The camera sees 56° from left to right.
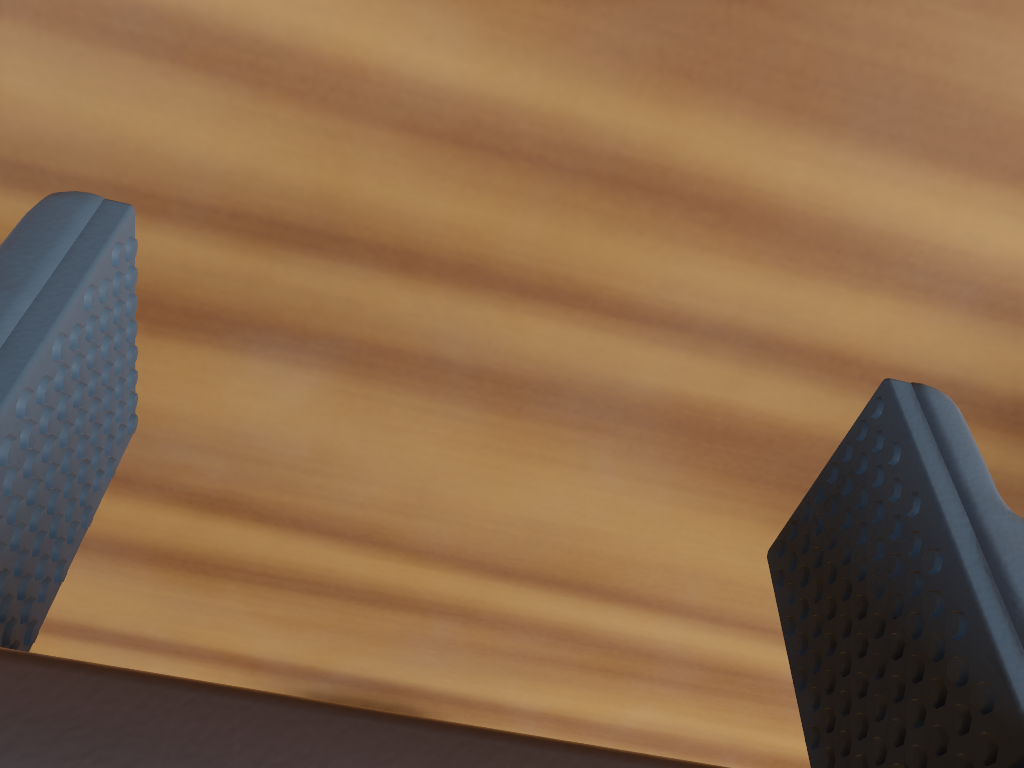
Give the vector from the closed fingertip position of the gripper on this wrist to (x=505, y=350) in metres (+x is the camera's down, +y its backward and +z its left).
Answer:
(-0.010, -0.094, -0.001)

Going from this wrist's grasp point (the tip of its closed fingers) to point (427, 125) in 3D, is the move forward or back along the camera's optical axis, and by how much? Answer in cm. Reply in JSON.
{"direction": "forward", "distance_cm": 5.8}

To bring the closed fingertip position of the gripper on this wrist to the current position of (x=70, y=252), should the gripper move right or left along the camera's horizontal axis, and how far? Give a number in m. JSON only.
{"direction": "left", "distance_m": 0.045}

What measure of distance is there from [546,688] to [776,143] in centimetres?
20.1

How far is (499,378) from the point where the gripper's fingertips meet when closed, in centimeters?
10.0

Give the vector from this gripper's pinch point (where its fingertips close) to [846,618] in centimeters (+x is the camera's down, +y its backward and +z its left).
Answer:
(2.7, 1.0, -4.4)

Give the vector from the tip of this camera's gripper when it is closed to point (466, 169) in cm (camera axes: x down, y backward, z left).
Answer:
(-4.6, -6.4, 0.7)

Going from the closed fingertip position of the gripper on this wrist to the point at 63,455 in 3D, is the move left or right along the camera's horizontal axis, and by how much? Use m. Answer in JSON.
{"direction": "left", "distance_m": 0.047}

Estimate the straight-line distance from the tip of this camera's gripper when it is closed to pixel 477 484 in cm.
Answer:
12.7

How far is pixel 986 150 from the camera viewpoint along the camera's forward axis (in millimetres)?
188

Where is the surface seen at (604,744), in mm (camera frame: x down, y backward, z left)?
(127, -341, -33)

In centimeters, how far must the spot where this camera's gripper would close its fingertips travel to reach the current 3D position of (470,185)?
7.9

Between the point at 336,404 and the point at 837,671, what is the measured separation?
14.8cm

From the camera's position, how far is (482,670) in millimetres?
313

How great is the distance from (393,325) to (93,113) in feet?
0.246

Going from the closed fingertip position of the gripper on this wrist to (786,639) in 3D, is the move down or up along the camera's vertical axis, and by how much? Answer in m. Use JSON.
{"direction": "down", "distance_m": 0.034}

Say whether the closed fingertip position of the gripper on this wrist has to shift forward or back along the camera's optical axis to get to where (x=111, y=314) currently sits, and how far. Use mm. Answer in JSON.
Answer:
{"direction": "back", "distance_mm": 21}

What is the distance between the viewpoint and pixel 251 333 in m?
0.225

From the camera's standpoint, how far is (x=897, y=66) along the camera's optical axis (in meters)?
0.178

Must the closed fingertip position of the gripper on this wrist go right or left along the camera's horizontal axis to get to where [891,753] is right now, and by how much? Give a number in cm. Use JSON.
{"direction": "right", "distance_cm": 4.4}
